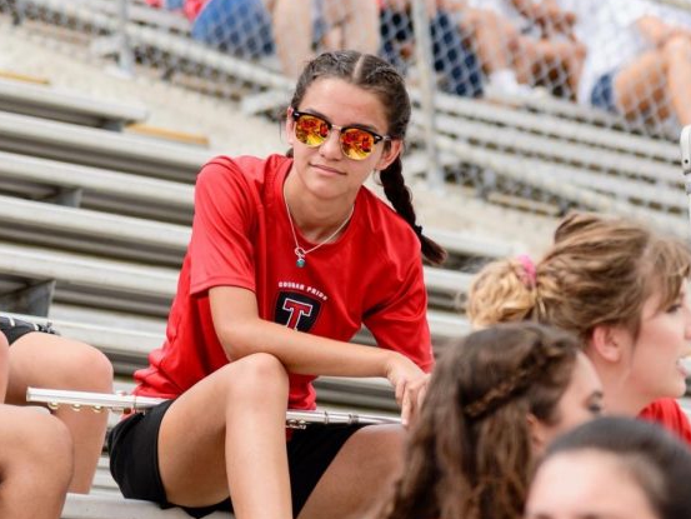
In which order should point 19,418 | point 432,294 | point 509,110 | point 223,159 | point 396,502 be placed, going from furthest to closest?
1. point 509,110
2. point 432,294
3. point 223,159
4. point 19,418
5. point 396,502

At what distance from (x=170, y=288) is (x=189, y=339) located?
90.3 inches

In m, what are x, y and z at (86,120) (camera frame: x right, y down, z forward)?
(-0.72, -0.39, 10.85)

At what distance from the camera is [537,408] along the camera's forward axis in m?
4.23

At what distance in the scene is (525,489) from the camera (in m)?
4.10

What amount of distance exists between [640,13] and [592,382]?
796 cm

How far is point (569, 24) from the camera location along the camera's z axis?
12259 millimetres

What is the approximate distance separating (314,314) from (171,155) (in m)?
3.82

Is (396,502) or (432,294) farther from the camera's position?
(432,294)

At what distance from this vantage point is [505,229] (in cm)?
1108

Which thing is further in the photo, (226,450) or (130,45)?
(130,45)

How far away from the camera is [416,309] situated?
683 centimetres

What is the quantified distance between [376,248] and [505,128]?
5491 mm

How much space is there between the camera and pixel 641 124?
39.7ft

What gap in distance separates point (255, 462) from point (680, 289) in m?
0.71

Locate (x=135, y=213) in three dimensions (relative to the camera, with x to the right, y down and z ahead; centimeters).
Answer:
(-54, -12, 1002)

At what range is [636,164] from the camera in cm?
1193

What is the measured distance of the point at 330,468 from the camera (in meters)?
6.32

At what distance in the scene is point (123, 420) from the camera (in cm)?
657

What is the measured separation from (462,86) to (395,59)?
1.69 feet

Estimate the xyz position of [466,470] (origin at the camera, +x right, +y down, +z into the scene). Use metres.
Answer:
(0.13, 0.22, 4.14)

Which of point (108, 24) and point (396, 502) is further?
point (108, 24)

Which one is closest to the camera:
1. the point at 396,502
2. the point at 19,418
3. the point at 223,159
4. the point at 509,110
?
the point at 396,502
